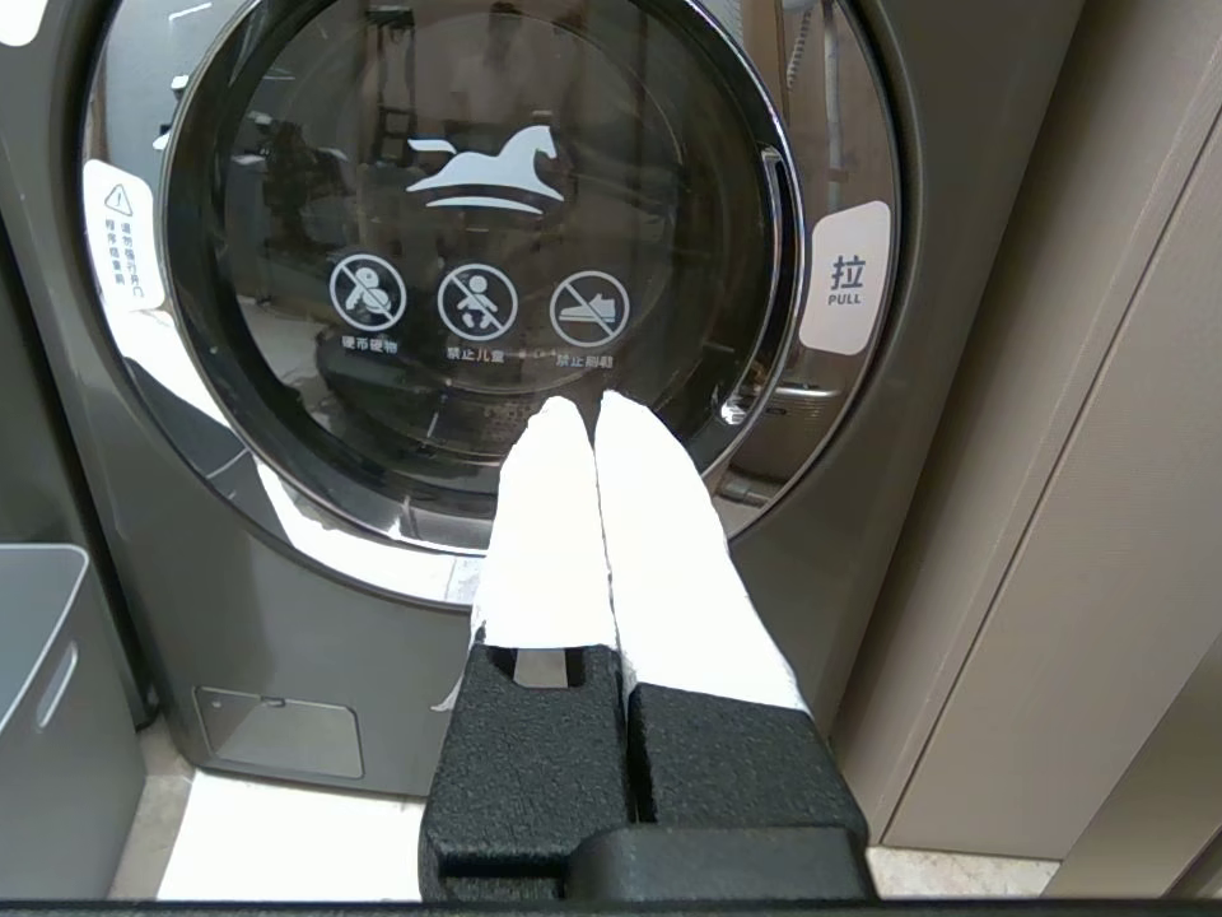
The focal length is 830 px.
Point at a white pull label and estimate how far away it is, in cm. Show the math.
Pixel: (856, 231)
Edges: (836, 353), (856, 207)
Span in the image = sqrt((856 - 836)**2 + (353 - 207)**2) = 147 px
Real span ~ 9.4 cm
Depth = focal length * real span / span in the image = 830 * 9.4 / 147 = 53.1 cm
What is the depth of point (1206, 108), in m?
0.443
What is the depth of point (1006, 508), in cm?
60.1
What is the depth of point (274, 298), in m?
0.569
